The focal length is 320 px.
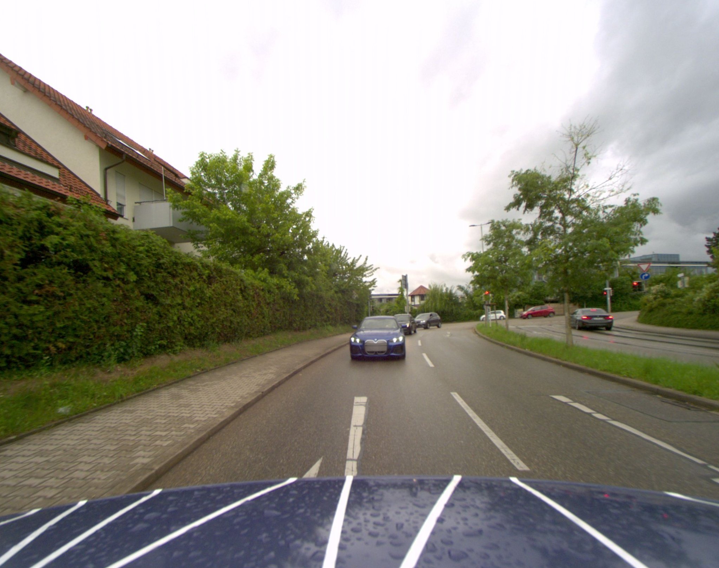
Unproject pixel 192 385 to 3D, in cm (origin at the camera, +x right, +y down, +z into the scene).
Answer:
(-383, 232, 697)

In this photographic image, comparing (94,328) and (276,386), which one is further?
(276,386)

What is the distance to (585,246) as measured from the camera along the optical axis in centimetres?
891

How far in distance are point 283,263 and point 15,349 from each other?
11932 millimetres

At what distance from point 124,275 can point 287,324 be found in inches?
410

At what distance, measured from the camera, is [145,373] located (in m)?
6.57

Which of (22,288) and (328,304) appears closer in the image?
(22,288)

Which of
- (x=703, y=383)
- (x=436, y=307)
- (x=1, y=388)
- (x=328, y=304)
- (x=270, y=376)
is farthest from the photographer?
(x=436, y=307)

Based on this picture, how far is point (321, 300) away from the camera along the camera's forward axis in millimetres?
22174

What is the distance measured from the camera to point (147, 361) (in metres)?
7.10

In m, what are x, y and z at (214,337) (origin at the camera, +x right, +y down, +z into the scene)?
(-4.46, 1.65, 9.51)

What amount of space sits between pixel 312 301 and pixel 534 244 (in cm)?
1301

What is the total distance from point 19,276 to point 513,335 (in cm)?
1709

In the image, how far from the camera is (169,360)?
7581 mm

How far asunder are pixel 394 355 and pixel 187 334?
624cm

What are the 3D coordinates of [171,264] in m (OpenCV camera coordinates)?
(-4.72, -0.48, 7.93)

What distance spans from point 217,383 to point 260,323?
577 cm

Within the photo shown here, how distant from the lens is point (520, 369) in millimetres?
8627

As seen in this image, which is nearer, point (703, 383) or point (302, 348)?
point (703, 383)

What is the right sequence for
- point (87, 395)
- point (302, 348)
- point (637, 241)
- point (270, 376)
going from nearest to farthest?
point (87, 395) < point (270, 376) < point (637, 241) < point (302, 348)

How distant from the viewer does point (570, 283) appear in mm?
9713

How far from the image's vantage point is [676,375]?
6.12m

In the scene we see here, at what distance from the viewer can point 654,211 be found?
9.22m
